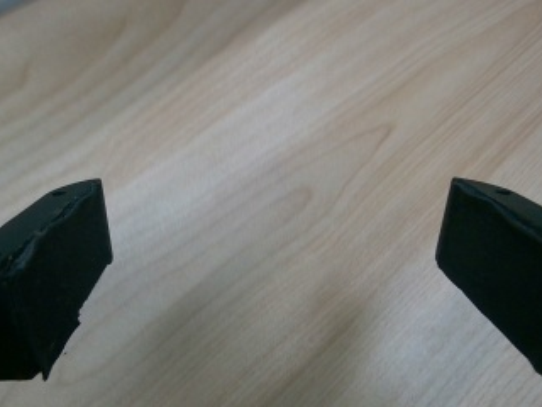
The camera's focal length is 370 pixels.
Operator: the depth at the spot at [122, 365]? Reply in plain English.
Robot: About 11.2 centimetres.
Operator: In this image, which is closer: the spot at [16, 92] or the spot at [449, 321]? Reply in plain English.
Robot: The spot at [449, 321], it seems.
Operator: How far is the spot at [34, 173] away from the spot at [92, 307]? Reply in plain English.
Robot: roughly 6.1 centimetres
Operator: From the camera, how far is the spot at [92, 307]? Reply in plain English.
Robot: 11.9 centimetres.
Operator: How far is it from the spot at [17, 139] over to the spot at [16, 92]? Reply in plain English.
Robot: Somewhere around 2.7 centimetres.
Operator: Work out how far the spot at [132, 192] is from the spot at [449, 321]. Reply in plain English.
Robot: roughly 12.3 centimetres
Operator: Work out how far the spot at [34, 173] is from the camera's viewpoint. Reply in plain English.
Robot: Around 14.0 centimetres.
